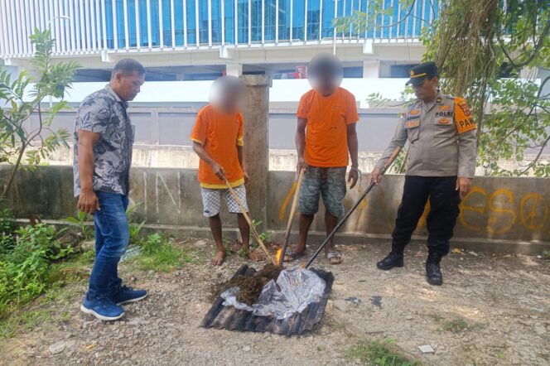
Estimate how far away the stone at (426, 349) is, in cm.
260.7
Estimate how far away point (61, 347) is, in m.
2.721
